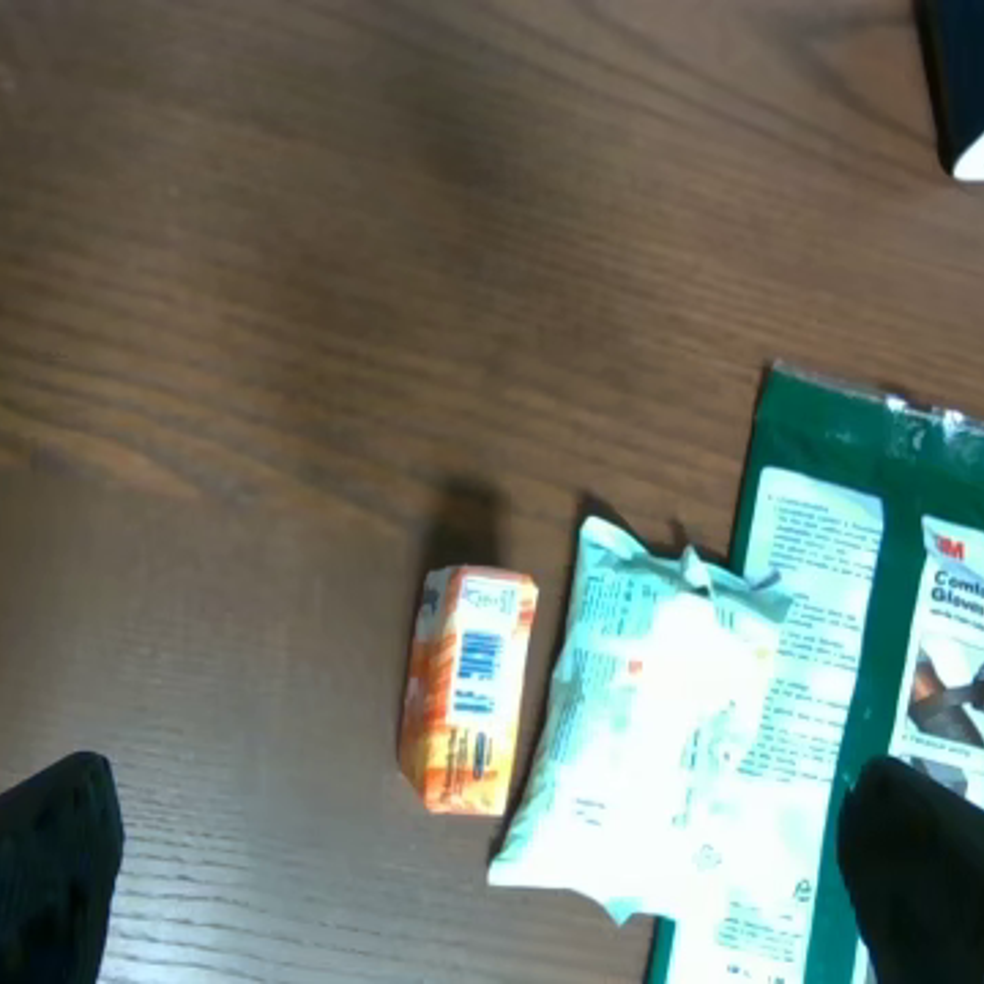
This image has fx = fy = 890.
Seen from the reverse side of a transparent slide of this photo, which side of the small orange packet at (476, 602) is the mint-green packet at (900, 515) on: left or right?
Left.

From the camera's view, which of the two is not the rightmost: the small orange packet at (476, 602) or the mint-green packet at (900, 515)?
The small orange packet.

